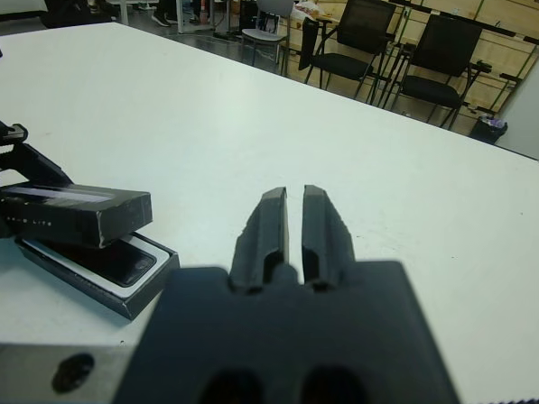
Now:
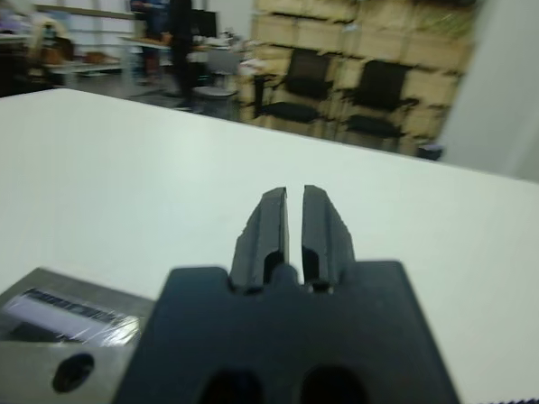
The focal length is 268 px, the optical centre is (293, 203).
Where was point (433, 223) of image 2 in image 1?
[465, 211]
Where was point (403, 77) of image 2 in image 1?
[475, 37]
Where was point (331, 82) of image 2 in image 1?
[391, 35]
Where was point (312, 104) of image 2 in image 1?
[365, 58]
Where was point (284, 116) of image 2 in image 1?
[333, 70]
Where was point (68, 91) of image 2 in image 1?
[118, 26]
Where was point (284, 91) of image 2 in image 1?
[337, 41]
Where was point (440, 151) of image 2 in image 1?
[504, 128]
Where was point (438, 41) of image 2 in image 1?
out of view
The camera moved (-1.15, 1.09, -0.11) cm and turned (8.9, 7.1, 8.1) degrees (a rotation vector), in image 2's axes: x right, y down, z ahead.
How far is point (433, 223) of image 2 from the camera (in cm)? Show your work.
Match in image 1: (465, 211)
Lens distortion: small
With the camera's turn undone = (465, 211) rotated by (-8.9, -7.1, -8.1) degrees = (425, 230)
Disparity in x = 425 - 433 = -8 px, too small to triangulate
Estimated depth ≈ 37.5 cm
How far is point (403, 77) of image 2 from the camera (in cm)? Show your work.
Match in image 1: (475, 37)
Lens distortion: small
With the camera's turn undone = (475, 37) rotated by (-8.9, -7.1, -8.1) degrees = (400, 80)
Disparity in x = 400 - 403 = -3 px, too small to triangulate
Estimated depth ≈ 223.7 cm
